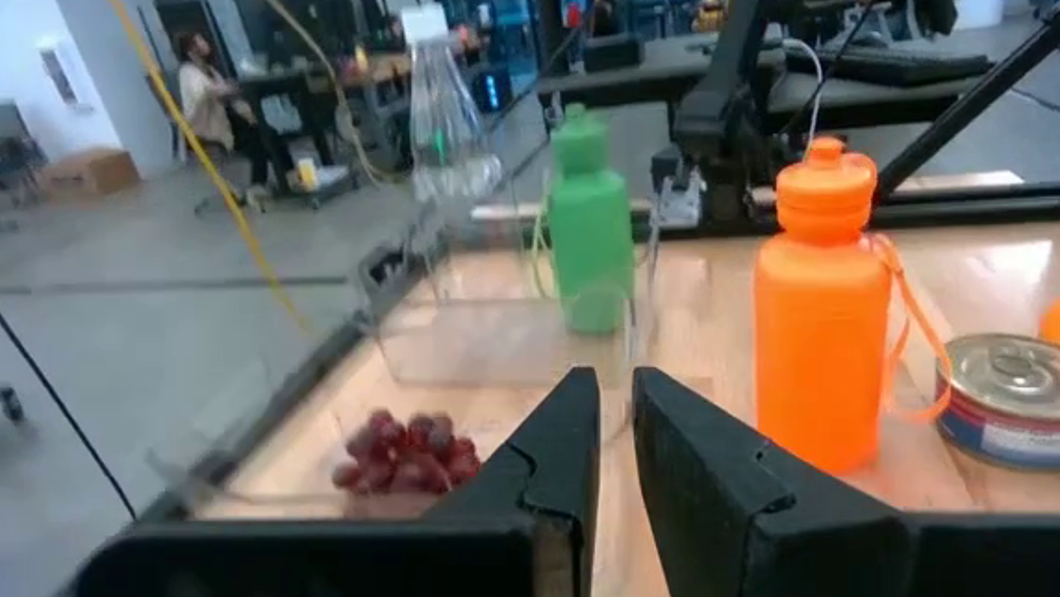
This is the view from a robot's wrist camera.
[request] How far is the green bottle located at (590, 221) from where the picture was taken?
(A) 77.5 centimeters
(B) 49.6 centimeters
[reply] B
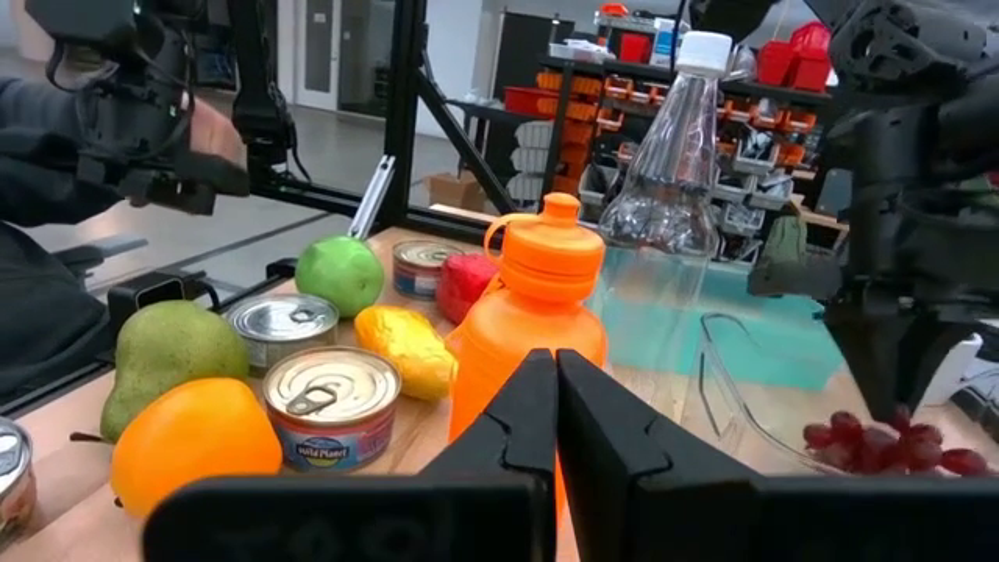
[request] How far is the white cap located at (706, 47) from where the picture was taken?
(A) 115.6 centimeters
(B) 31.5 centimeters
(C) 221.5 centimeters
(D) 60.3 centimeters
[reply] B
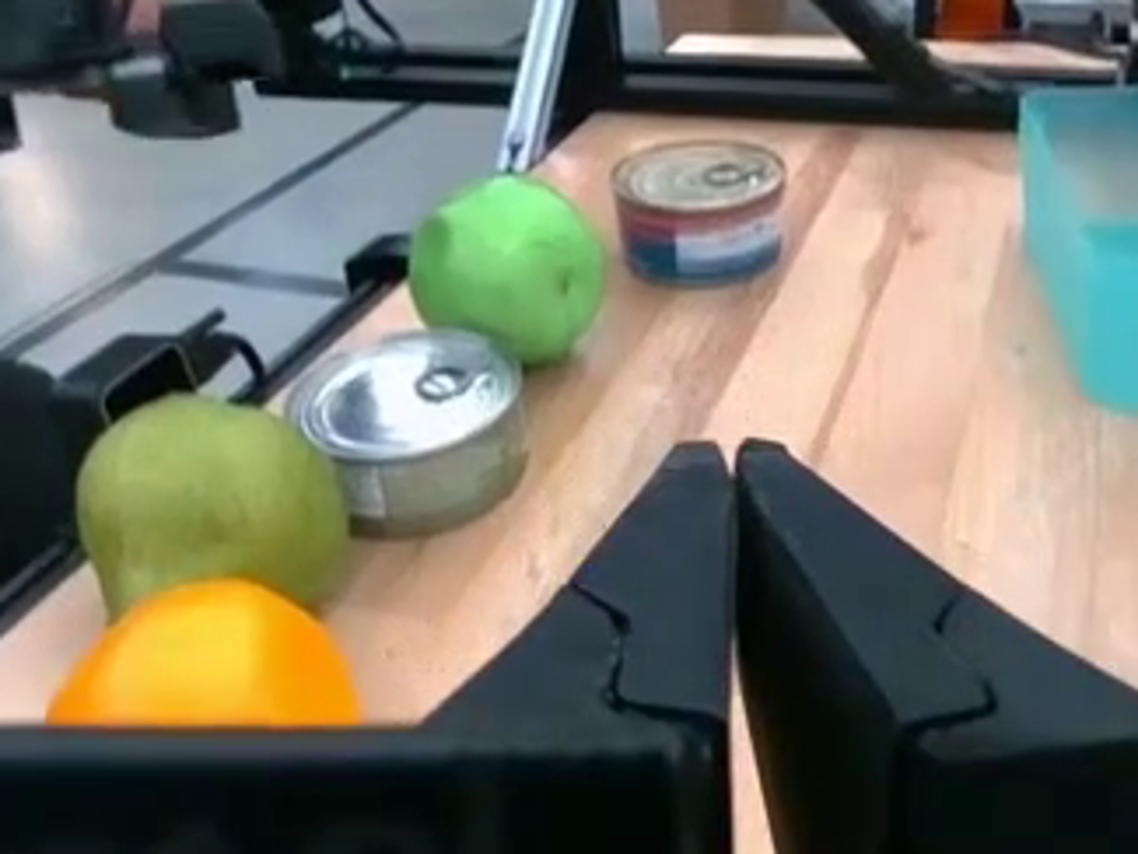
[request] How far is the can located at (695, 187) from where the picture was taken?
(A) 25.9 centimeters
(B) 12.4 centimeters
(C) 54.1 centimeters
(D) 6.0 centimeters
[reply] C
